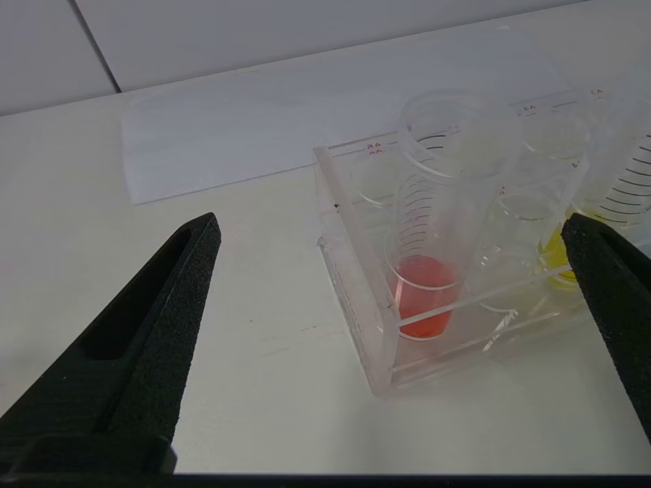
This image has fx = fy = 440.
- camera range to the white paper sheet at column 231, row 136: 286 millimeters
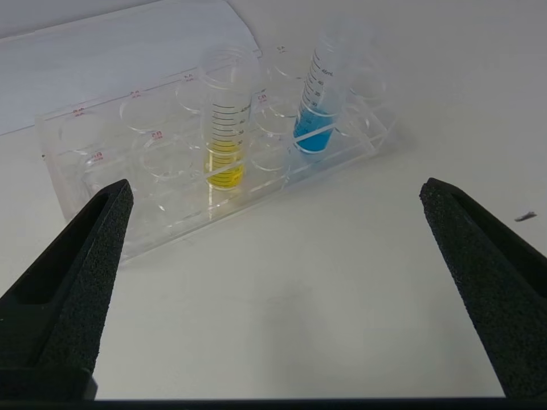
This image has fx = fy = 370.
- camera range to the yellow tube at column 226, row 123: 197 millimeters
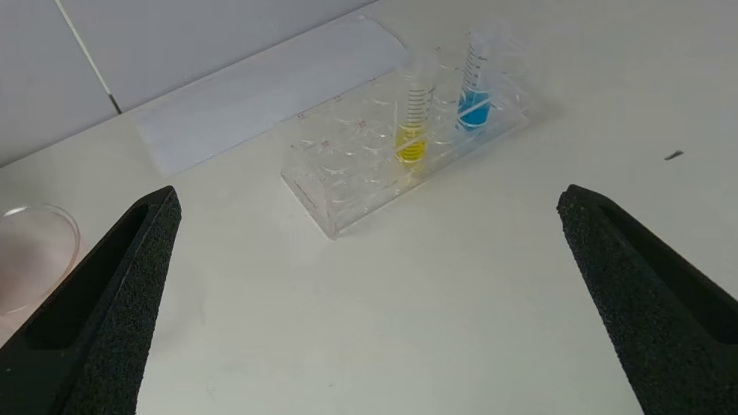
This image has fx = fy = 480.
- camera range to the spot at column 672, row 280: 91 millimeters
